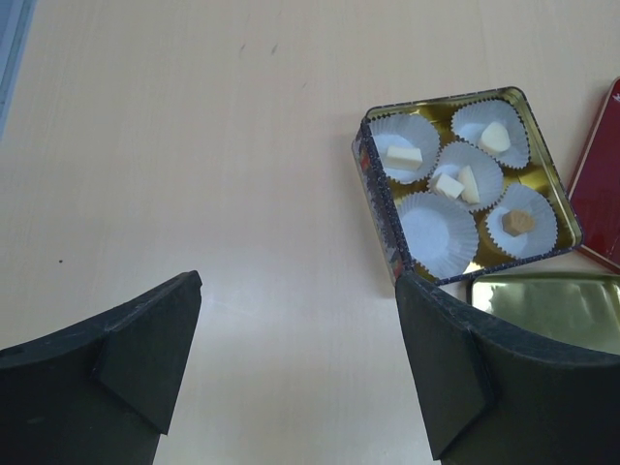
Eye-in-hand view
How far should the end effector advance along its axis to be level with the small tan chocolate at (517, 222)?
16.4 cm.
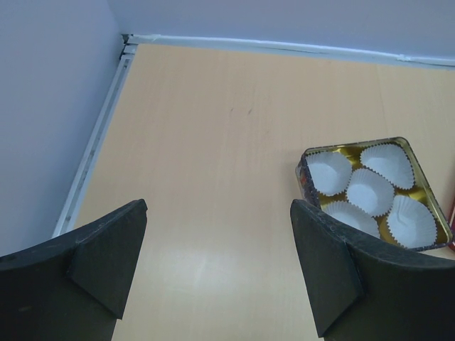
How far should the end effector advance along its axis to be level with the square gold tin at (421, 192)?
15.5 cm.
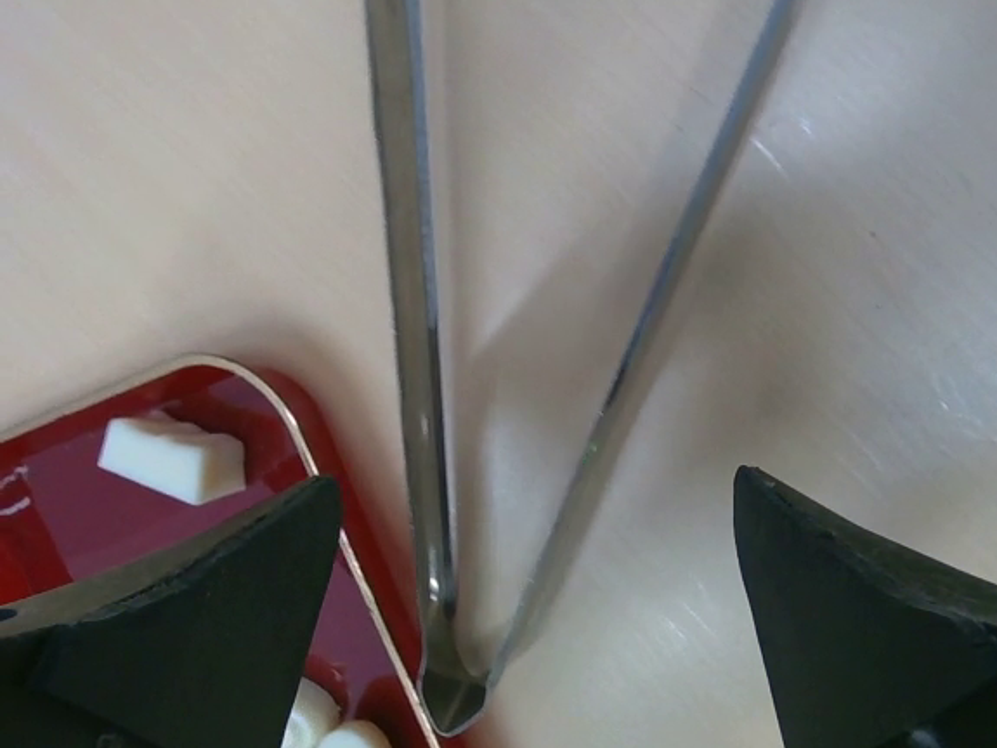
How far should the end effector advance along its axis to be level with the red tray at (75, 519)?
3.9 cm.
